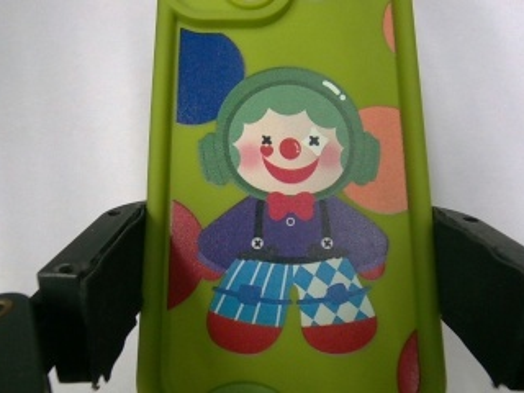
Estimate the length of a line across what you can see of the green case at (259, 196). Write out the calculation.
Real size ≈ 6.6 cm
Endpoints: (148, 196), (428, 196)
Size in pixels = 428 - 148 = 280 px
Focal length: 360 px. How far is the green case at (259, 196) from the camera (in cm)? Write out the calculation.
Depth = focal length × real size / size in pixels = 360 × 6.6 / 280 = 8.5 cm
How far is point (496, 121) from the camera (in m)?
0.17
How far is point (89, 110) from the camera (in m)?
0.17
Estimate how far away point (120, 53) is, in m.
0.18
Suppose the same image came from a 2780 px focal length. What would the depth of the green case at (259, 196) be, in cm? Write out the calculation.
Depth = focal length × real size / size in pixels = 2780 × 6.6 / 280 = 65.5 cm
